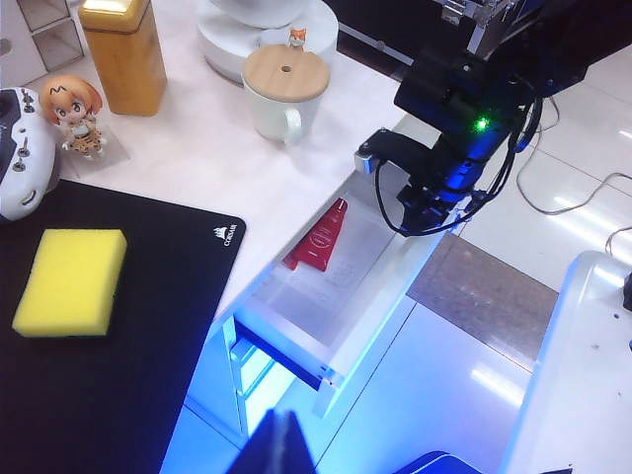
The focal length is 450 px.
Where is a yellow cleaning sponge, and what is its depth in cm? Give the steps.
Position in the image: (69, 281)
Opposite edges: (57, 337), (82, 229)
Span in the image = sqrt((82 - 57)^2 + (337 - 229)^2) = 111 px
Real span ≈ 10.2 cm
Depth = focal length * real span / span in the image = 450 * 10.2 / 111 = 41.4 cm
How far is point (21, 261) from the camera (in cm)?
43.8
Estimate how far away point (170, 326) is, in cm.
41.8
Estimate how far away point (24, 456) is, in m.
0.345
